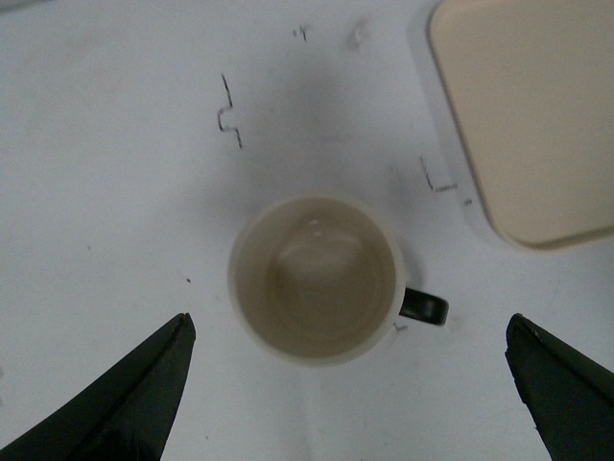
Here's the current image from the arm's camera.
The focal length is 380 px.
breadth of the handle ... 1.5 cm
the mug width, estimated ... 9.4 cm
